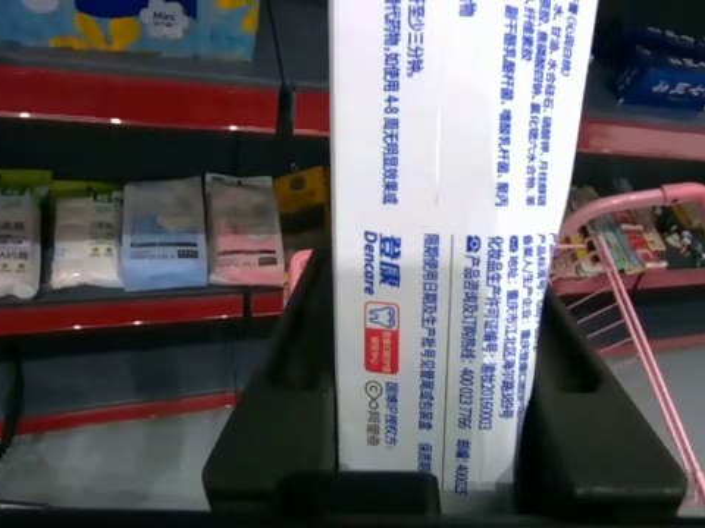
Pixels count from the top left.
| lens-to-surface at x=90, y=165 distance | 85cm |
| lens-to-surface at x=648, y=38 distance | 65cm |
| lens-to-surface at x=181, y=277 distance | 76cm |
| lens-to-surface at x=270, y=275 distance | 79cm |
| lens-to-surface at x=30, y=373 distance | 104cm |
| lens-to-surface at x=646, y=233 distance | 115cm |
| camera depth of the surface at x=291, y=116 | 47cm |
